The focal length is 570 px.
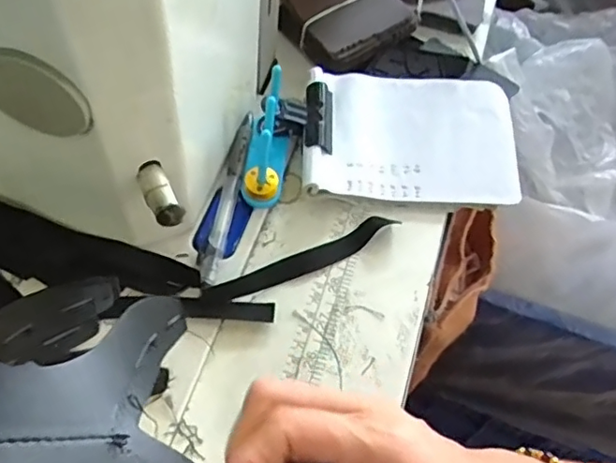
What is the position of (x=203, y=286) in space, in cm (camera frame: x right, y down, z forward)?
(-6.3, 3.3, 34.4)

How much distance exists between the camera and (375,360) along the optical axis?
32.9cm

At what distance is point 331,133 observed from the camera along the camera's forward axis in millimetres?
398

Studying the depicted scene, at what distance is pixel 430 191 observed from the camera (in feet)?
1.260

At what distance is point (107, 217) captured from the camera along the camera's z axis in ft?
1.073

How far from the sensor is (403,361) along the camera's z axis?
329 mm

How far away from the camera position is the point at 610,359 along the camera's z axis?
0.558 meters

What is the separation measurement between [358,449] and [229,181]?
0.231 m

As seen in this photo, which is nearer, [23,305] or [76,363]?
[76,363]

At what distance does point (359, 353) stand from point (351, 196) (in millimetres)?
105

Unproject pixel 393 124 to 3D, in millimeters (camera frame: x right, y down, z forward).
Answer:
(62, -77, 410)

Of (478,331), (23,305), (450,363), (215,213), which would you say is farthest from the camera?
(450,363)

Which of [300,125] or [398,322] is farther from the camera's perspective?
[300,125]

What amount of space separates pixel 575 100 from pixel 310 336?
16.53 inches

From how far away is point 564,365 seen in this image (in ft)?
1.946

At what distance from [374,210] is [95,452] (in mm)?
247

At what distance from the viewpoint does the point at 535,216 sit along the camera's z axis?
52.6 cm

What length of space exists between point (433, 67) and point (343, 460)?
0.326 meters

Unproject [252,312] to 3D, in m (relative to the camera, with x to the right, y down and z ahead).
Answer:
(-0.034, 0.049, 0.344)

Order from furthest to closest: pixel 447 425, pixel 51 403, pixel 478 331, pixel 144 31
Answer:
1. pixel 447 425
2. pixel 478 331
3. pixel 144 31
4. pixel 51 403

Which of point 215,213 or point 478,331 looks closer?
point 215,213

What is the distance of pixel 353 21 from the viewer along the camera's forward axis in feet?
1.458
